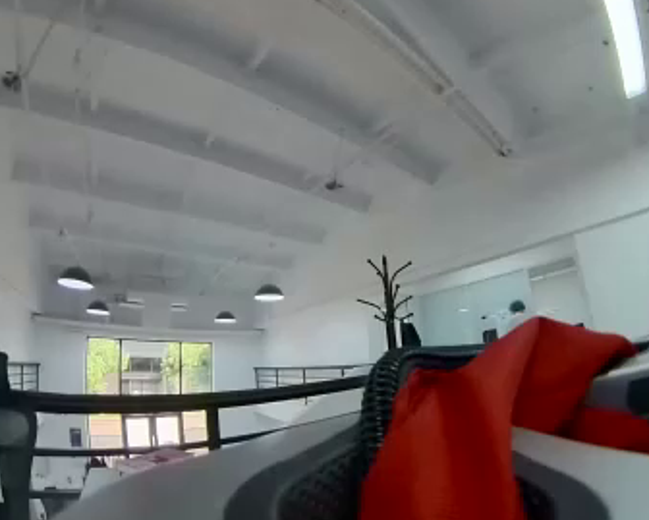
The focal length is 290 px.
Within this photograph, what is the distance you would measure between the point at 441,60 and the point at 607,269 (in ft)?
9.030

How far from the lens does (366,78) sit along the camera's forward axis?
8.838 feet

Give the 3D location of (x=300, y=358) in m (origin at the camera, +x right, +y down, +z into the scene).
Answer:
(-0.621, 2.310, 6.830)

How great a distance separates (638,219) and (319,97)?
3709 mm

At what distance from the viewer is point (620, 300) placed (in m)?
2.031

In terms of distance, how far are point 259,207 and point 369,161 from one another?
2.324m

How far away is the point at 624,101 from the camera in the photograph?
191.6 cm

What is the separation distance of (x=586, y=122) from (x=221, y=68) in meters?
3.980

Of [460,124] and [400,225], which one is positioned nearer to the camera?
[460,124]

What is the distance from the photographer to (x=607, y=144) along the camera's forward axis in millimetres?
2138

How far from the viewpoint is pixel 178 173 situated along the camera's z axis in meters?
4.396

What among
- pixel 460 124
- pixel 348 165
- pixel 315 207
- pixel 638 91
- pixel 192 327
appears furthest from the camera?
pixel 192 327

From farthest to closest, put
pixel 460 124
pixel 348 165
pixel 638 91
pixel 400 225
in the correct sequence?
1. pixel 400 225
2. pixel 348 165
3. pixel 460 124
4. pixel 638 91

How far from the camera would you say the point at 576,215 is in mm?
2422

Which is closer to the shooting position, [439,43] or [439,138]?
[439,43]

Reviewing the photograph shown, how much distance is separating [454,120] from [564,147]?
139.2cm

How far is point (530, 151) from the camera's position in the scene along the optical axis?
9.616 ft

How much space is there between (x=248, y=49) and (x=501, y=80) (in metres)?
2.465

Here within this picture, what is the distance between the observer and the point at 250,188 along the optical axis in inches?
190.04

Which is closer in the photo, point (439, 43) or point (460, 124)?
point (439, 43)

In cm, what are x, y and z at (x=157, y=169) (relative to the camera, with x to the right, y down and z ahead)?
(-256.7, -134.3, 429.1)

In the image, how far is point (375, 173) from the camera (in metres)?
4.353

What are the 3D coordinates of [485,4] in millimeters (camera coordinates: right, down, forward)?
(1129, -2068, 1638)
